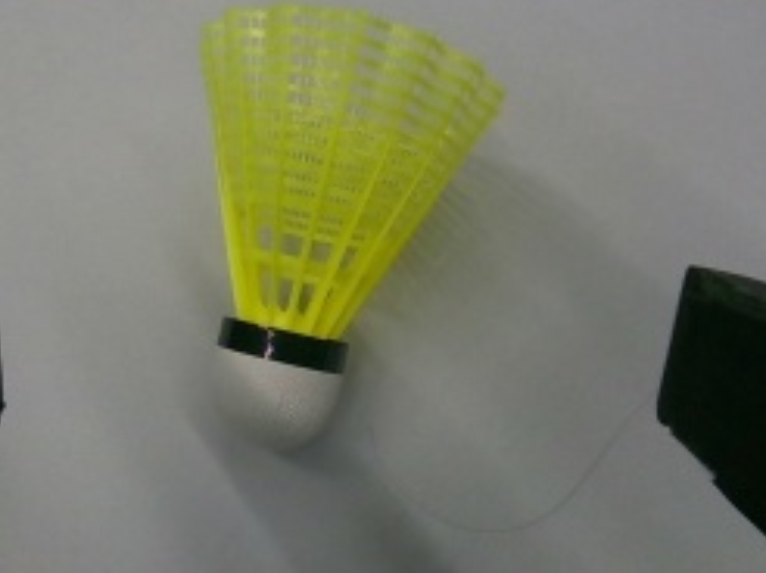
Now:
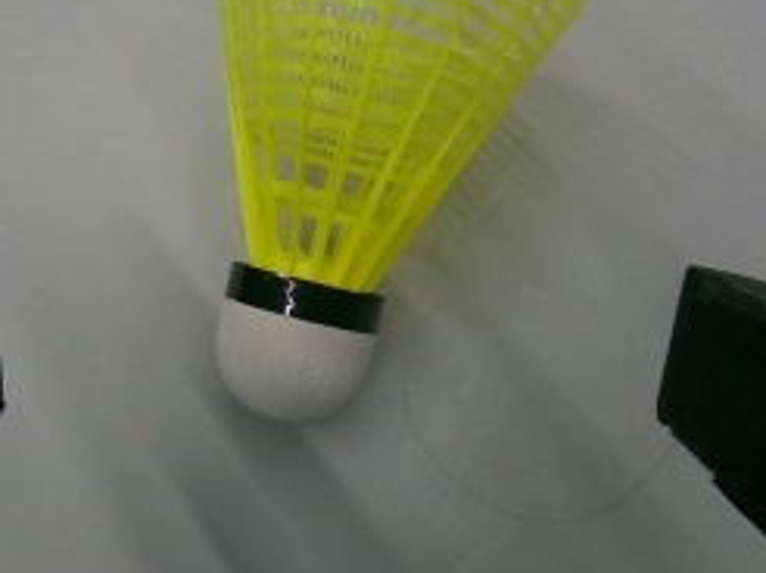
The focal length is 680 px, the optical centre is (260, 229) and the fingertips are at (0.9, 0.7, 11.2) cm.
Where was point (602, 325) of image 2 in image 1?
[536, 365]
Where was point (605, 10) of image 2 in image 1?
[531, 106]
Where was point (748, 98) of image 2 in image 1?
[653, 172]
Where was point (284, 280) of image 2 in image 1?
[264, 330]
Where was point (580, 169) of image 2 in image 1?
[515, 235]
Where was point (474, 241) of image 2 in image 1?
[426, 297]
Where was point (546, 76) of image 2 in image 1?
[485, 158]
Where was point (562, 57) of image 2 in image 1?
[496, 144]
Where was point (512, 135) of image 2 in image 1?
[456, 207]
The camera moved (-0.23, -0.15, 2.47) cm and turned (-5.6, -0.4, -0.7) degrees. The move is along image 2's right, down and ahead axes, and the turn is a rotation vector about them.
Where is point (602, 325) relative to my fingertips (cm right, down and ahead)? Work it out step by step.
In image 1: (536, 365)
Lens distortion: small
With the camera's turn undone = (536, 365) rotated by (5.6, 0.4, 0.7) degrees = (536, 301)
Disparity in x = 536 − 602 = -66 px
Pixels from centre = 536 − 260 = 276 px
Depth = (focal length × move right − pixels from centre × move ahead) / disparity = (680 × (-0.23) − 276 × 2.47) / (-66) = (-156.4 − 681.72) / (-66) = -838.12 / (-66) = 12.7 cm
Right of the camera = (x − centre x) × depth / focal length = (602 − 260) × 12.7 / 680 = 6.4 cm
Down from the camera = (y − centre y) × depth / focal length = (325 − 229) × 12.7 / 680 = 1.8 cm
From the fingertips = (right, down, depth) − fingertips = (6.4, 1.8, 12.7) − (0.9, 0.7, 11.2) = (5.5, 1.1, 1.5) cm
Is that point where the fingertips would close? no
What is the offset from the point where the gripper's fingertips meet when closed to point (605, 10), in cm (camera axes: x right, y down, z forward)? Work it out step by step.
In image 1: (531, 106)
Lens distortion: small
With the camera's turn undone = (531, 106) rotated by (5.6, 0.4, 0.7) degrees = (545, 39)
Disparity in x = 545 − 605 = -60 px
Pixels from centre = 545 − 260 = 285 px
Depth = (focal length × move right − pixels from centre × move ahead) / disparity = (680 × (-0.23) − 285 × 2.47) / (-60) = (-156.4 − 703.95) / (-60) = -860.35 / (-60) = 14.3 cm
Right of the camera = (x − centre x) × depth / focal length = (605 − 260) × 14.3 / 680 = 7.3 cm
Down from the camera = (y − centre y) × depth / focal length = (10 − 229) × 14.3 / 680 = -4.6 cm
From the fingertips = (right, down, depth) − fingertips = (7.3, -4.6, 14.3) − (0.9, 0.7, 11.2) = (6.4, -5.3, 3.1) cm
Is that point where the fingertips would close? no
